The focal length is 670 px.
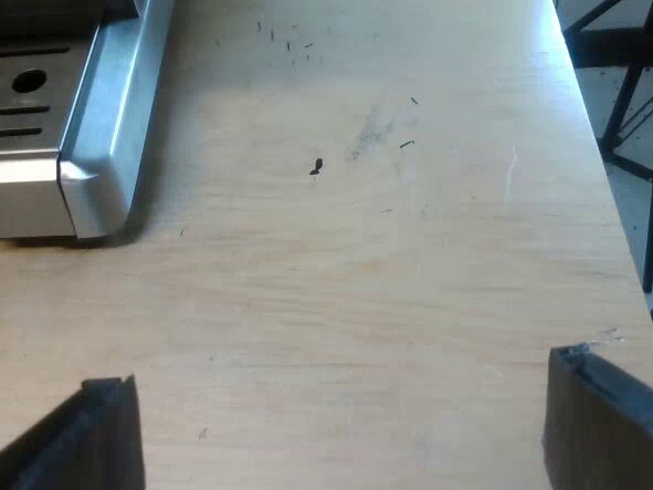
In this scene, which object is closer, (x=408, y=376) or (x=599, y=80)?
(x=408, y=376)

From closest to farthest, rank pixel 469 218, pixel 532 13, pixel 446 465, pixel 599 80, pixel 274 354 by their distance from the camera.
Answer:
pixel 446 465
pixel 274 354
pixel 469 218
pixel 532 13
pixel 599 80

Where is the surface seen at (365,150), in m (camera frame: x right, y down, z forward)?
(0.023, -0.057, 0.409)

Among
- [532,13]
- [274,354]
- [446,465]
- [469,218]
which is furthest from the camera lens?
[532,13]

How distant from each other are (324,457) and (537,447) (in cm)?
9.4

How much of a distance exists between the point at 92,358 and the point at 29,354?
33 millimetres

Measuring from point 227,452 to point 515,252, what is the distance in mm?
179

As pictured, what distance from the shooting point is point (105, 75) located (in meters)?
0.379

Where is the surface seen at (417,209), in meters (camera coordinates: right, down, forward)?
(0.051, -0.020, 0.380)

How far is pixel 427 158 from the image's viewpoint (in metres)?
0.403

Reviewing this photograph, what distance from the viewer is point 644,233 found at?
4.141ft

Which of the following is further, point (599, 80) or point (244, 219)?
point (599, 80)

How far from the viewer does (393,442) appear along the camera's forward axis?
301 millimetres

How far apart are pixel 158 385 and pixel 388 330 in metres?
0.115

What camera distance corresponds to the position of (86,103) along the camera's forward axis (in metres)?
0.365

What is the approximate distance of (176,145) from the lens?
0.422m

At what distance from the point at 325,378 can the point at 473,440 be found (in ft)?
0.240

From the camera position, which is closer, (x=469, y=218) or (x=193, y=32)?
(x=469, y=218)

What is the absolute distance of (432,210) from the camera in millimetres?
379

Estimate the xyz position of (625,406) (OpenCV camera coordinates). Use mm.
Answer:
(38, 21, 86)

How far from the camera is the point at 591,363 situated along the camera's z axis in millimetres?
100

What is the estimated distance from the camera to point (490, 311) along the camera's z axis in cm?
33.9

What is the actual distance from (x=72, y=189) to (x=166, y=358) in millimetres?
97
